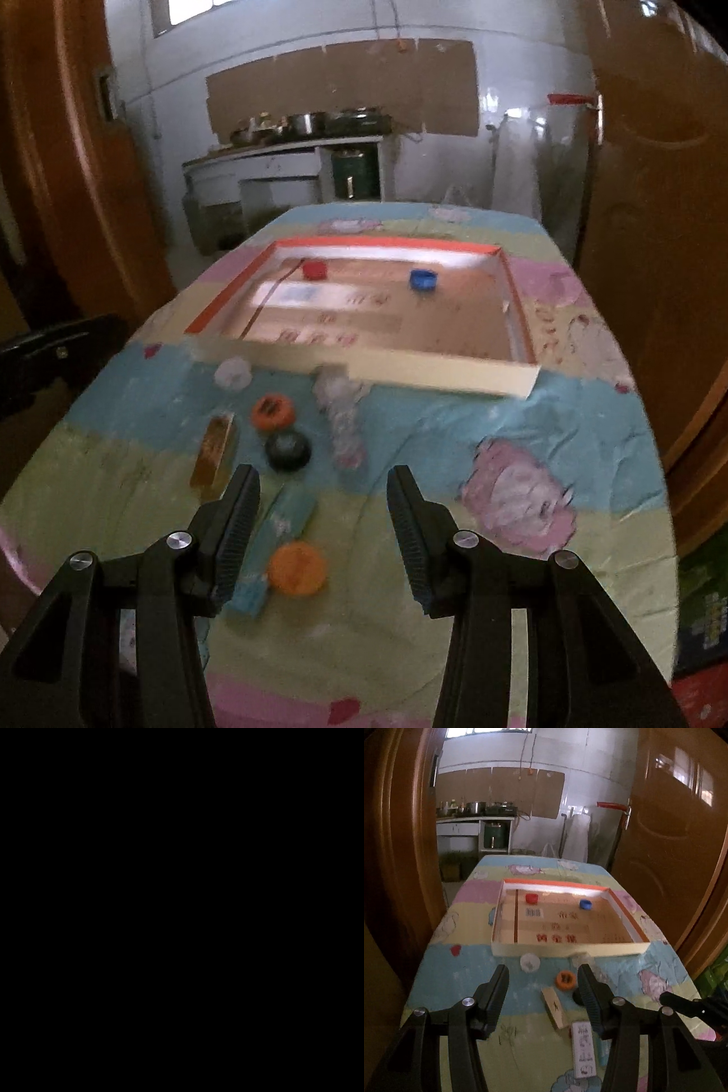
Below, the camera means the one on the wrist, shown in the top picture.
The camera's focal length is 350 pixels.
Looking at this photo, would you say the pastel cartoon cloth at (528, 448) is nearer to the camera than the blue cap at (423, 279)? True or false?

True

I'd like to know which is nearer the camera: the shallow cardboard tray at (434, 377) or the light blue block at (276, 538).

The light blue block

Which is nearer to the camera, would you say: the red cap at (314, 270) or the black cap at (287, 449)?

The black cap

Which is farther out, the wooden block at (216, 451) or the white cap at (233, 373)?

The white cap

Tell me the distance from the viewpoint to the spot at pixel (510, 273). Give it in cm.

34.0 centimetres

